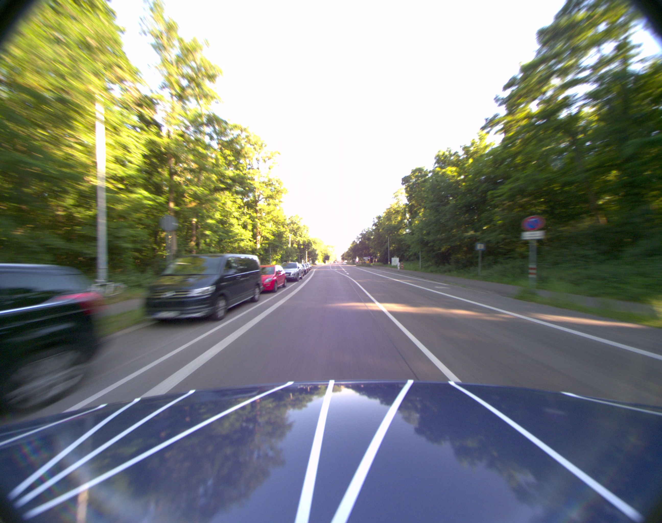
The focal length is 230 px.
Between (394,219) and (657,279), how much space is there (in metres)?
59.4

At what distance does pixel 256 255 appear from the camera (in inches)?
1350

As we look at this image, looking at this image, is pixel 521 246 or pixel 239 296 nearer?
pixel 239 296

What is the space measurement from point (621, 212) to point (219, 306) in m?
20.2

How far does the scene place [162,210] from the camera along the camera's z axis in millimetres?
14392

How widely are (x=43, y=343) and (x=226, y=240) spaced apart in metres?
23.0

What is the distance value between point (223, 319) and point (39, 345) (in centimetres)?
411

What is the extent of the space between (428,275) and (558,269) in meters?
13.1

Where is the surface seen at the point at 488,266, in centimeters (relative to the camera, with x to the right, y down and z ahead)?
(1307, 17, 1942)

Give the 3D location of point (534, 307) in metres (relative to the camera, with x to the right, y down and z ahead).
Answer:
(7.83, 1.67, 8.99)

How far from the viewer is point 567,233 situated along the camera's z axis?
14.8 meters

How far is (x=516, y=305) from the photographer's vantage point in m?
9.32

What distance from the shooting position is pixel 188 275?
768 cm

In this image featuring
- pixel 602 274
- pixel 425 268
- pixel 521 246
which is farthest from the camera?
pixel 425 268

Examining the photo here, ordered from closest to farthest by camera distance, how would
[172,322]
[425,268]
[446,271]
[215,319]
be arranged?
[172,322]
[215,319]
[446,271]
[425,268]

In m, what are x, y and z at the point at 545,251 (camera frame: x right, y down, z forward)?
(13.76, -0.84, 15.02)

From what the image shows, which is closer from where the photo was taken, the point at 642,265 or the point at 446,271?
the point at 642,265

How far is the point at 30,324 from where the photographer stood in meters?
2.61

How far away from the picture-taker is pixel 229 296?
276 inches

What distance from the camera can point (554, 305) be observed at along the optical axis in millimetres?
8760

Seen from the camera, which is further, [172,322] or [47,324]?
[172,322]

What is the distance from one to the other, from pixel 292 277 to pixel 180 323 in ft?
41.9

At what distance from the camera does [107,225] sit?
10966 millimetres
